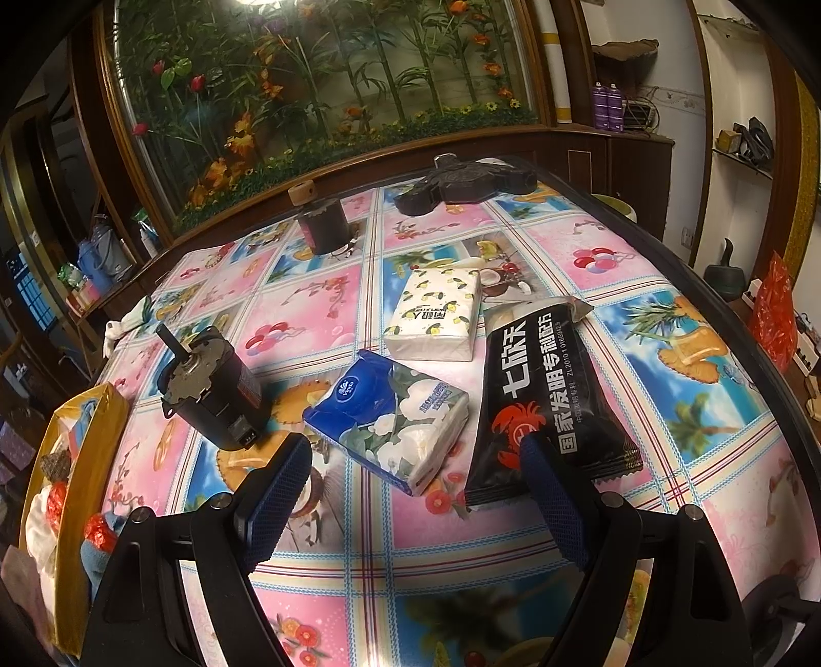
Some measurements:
1. Which would the camera see as farther away: the black snack packet or the lemon-print pack seen at 431,325? Return JSON.
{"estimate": "lemon-print pack"}
